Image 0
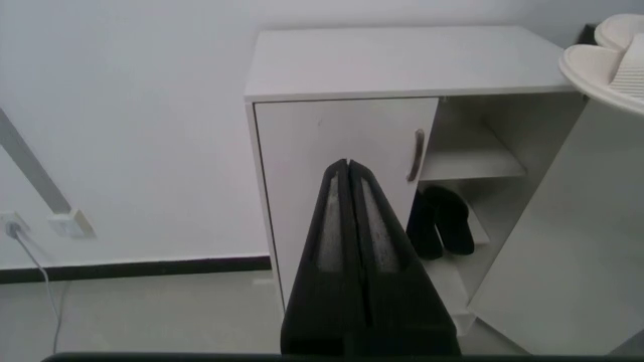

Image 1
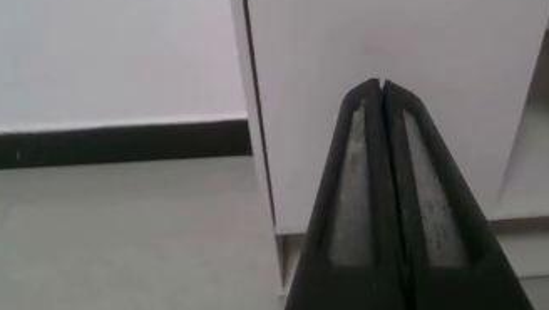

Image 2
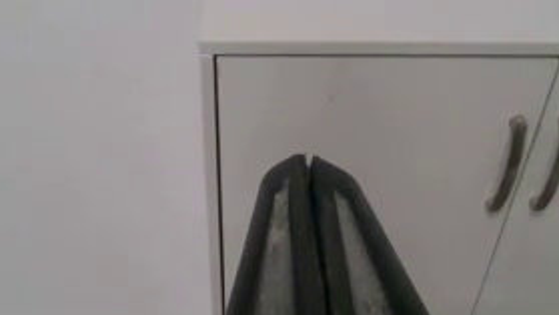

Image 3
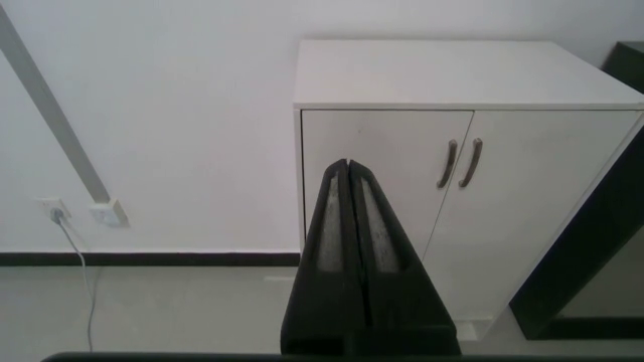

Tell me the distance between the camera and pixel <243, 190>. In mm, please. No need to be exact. 914
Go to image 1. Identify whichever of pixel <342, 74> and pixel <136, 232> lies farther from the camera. pixel <136, 232>
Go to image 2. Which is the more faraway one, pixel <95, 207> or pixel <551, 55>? pixel <95, 207>
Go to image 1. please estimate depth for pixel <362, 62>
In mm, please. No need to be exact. 440
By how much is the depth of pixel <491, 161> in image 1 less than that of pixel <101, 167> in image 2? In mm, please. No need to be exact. 318
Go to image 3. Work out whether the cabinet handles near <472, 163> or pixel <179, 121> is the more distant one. pixel <179, 121>
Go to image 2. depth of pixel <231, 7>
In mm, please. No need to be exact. 483
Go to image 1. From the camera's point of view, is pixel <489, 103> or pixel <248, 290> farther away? pixel <248, 290>
